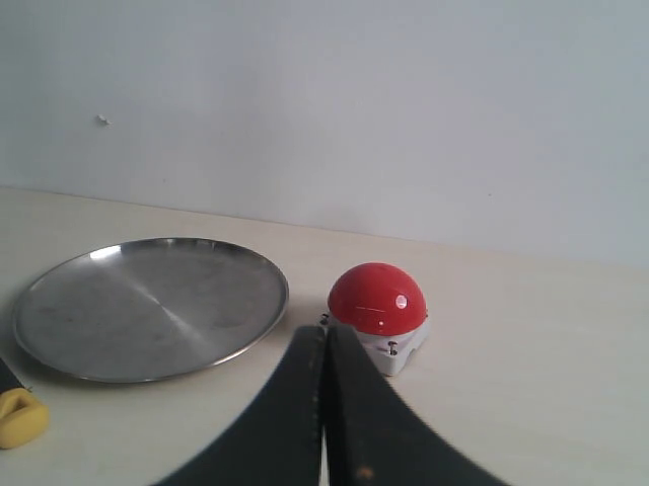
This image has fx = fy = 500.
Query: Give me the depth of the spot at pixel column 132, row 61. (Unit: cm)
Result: It's about 66.5 centimeters away.
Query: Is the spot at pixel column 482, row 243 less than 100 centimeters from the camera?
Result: yes
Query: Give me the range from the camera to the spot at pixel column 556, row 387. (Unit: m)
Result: I'd estimate 0.445 meters.
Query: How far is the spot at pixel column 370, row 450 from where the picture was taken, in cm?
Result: About 6.9 centimeters from the camera.
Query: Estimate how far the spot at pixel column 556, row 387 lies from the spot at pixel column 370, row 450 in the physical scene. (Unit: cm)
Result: Somewhere around 44.0 centimeters.
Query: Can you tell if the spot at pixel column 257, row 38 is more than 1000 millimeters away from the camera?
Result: no
